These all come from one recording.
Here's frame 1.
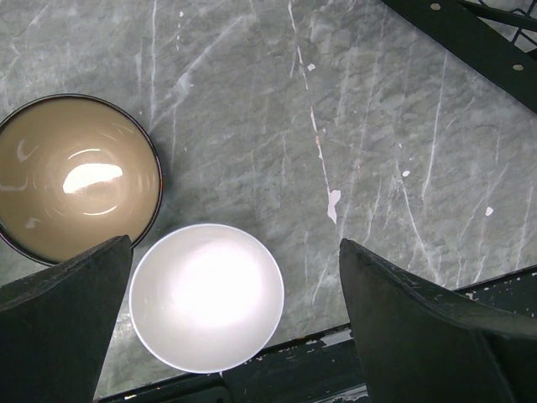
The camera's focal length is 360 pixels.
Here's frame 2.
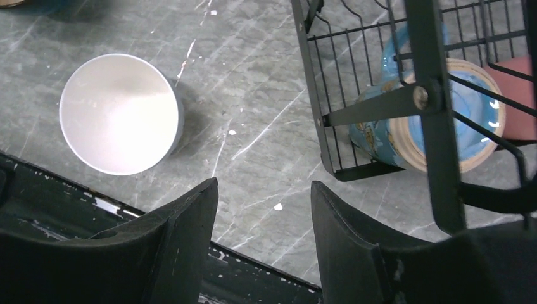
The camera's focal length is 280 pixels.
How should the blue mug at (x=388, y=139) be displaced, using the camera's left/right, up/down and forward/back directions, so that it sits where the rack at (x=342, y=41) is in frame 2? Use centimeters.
Left by 0.5 centimetres, up by 12.1 centimetres, forward by 11.9 centimetres
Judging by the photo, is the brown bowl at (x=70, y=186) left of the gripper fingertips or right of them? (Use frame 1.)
Left
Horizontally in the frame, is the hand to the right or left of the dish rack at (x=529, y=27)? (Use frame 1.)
Left
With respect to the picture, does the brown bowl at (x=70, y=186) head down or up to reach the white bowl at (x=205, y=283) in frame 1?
Down
